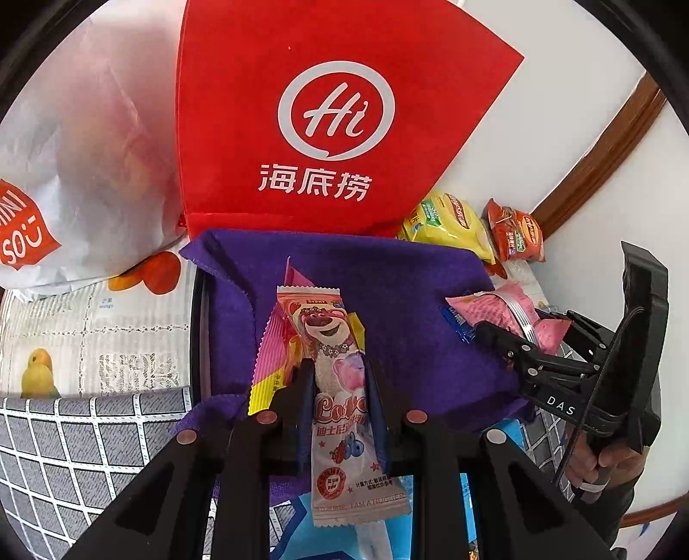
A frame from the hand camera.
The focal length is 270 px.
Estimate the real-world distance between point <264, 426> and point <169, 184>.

23.7 cm.

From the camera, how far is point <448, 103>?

14.7 cm.

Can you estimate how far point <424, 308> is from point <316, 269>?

12.4 cm.

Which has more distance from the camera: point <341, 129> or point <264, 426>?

Point <341, 129>.

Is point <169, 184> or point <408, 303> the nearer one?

Point <169, 184>.

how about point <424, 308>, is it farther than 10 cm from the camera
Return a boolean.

True

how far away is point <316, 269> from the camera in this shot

25.9 cm.

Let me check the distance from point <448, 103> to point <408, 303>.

20.0 cm.

